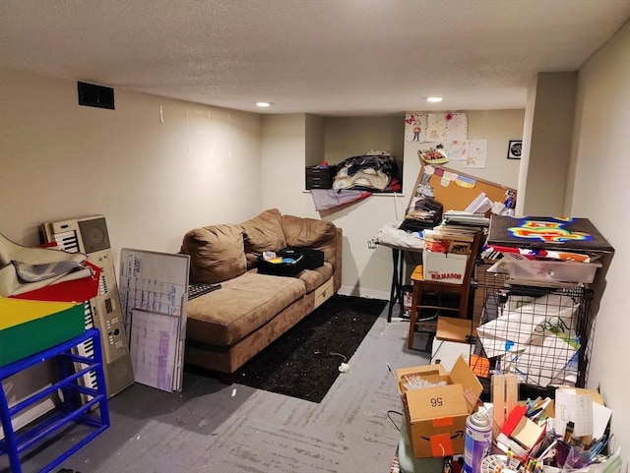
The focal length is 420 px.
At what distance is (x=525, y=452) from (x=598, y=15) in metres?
1.42

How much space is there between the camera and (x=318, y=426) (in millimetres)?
2484

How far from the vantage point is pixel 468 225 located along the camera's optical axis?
119 inches

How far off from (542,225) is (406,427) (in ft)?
3.37

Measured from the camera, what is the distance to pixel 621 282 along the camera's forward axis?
1.32 meters

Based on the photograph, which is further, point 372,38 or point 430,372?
point 430,372

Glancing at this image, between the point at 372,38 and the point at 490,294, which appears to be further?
the point at 490,294

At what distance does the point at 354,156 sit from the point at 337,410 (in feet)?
10.3

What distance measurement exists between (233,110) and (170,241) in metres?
1.56

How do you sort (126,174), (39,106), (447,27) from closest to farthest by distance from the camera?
(447,27) < (39,106) < (126,174)

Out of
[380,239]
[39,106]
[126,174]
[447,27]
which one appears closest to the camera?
[447,27]

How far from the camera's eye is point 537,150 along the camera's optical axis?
2.41m

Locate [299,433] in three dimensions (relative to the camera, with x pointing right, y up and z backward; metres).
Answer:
(-0.09, -1.12, -2.42)

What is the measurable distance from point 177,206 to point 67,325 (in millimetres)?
1699

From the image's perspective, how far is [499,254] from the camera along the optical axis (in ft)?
6.22

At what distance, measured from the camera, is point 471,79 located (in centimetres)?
253

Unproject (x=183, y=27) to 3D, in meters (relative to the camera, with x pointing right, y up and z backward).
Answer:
(-0.47, 0.75, -1.52)

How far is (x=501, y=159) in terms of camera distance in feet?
13.7

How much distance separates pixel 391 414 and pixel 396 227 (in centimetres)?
204

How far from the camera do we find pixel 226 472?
2121mm

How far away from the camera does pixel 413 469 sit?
1615mm

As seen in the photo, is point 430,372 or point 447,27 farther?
point 430,372

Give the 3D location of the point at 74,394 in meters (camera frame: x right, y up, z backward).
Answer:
(-1.48, -0.98, -2.61)
